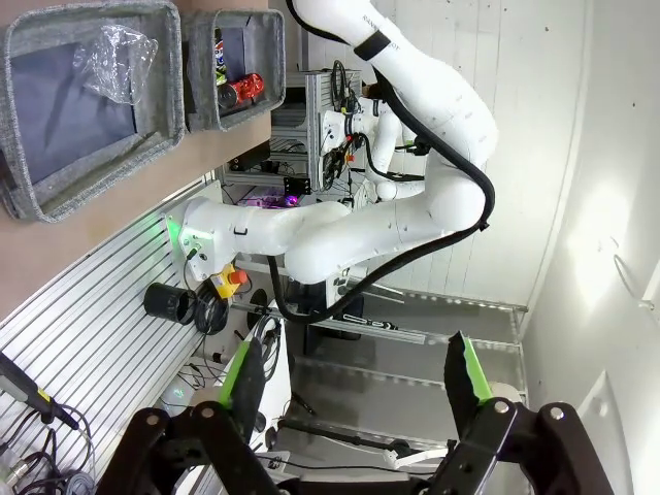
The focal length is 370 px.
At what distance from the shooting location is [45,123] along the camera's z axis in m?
0.329

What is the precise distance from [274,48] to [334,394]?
2.893 metres

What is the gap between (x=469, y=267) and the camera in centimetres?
382.9

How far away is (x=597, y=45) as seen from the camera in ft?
7.679

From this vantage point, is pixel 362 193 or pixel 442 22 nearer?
pixel 362 193

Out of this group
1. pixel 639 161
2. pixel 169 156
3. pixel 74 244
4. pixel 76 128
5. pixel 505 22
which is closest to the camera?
pixel 76 128

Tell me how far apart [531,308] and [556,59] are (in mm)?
2593

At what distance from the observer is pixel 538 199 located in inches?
130.23

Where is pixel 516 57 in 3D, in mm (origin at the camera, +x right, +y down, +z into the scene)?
(1665, -1816, 2823)

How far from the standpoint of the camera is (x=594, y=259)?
93.89 inches

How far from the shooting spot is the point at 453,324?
144.28 inches

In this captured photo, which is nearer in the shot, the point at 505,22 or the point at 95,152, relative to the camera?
the point at 95,152

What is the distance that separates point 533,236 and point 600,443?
7.438 feet

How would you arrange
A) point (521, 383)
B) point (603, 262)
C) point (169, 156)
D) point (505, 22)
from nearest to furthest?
point (169, 156)
point (603, 262)
point (505, 22)
point (521, 383)

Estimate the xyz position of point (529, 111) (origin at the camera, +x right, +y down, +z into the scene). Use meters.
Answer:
(1.821, -1.338, 3.002)

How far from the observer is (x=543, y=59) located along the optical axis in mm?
2746

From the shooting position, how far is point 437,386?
122.13 inches

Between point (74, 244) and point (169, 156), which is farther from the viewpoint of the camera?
point (169, 156)

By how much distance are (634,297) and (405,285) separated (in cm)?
262.7

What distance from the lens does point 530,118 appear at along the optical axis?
3023 millimetres

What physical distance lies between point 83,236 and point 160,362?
51.8cm

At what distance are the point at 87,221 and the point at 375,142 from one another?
1.491m

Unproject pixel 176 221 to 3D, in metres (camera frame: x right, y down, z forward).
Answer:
(-0.377, -0.080, 0.839)
